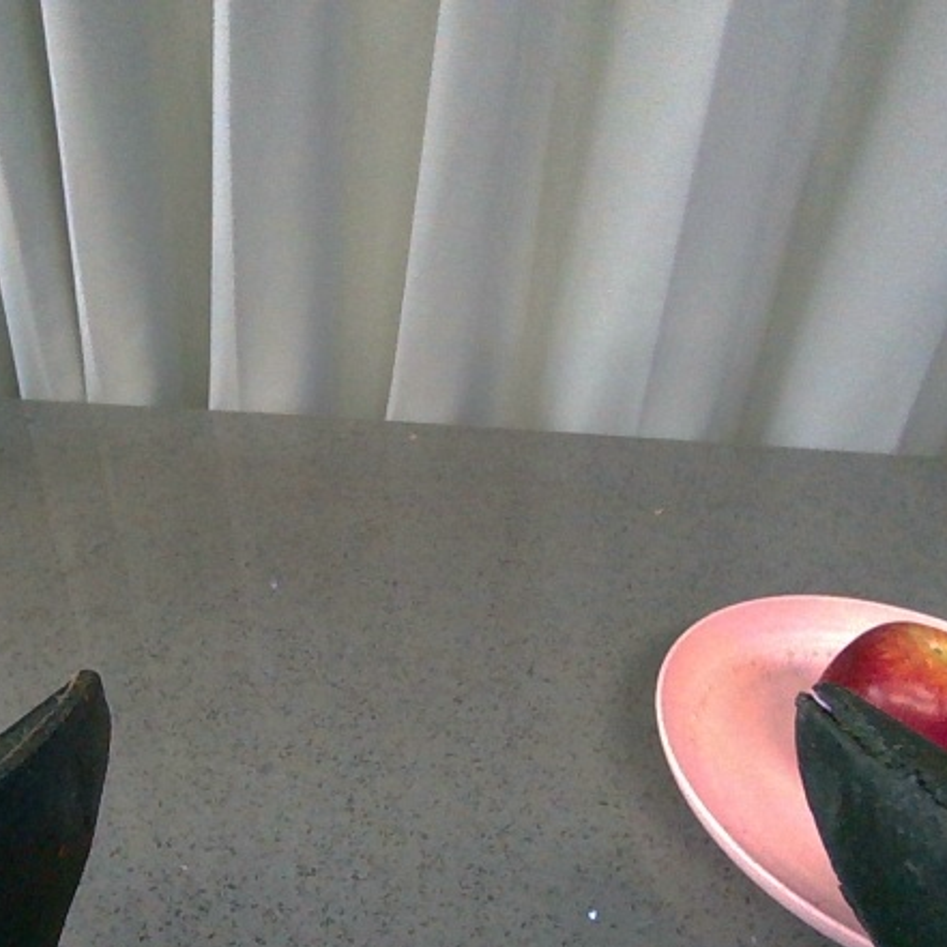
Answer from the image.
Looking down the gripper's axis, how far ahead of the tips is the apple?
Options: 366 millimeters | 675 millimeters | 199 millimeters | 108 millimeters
199 millimeters

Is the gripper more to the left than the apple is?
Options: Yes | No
Yes

